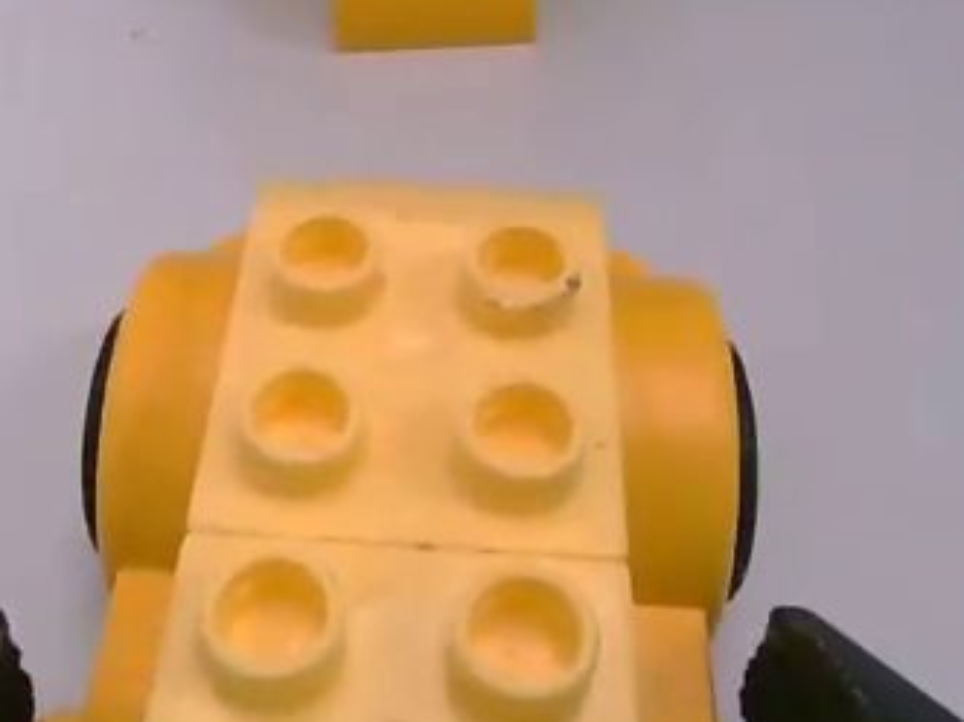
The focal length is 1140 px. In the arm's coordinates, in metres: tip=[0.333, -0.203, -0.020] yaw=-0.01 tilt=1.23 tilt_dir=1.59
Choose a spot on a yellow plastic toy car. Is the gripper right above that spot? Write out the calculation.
Yellow plastic toy car: pixel (415, 353)
Going straight down, the gripper lands at: (380, 673)
Error right in the image ~ 0.005 m
Error up in the image ~ 0.016 m
Image right, in the arm's axes = (cos(yaw), sin(yaw)) = (cos(-0.01), sin(-0.01)) = (1.000, -0.010)
Image up, in the arm's axes = (-sin(yaw), cos(yaw)) = (0.010, 1.000)
Move = error right * image right + error up * image up = 0.005 * (1.000, -0.010) + 0.016 * (0.010, 1.000) = (0.005, 0.016) m
Goal = tip + move = (0.333, -0.203) + (0.005, 0.016) = (0.338, -0.187) m
Distance to move = sqrt(0.005**2 + 0.016**2) = 0.017 m
Lined up (within 0.02 m)? 0.017 < 0.02, so yes
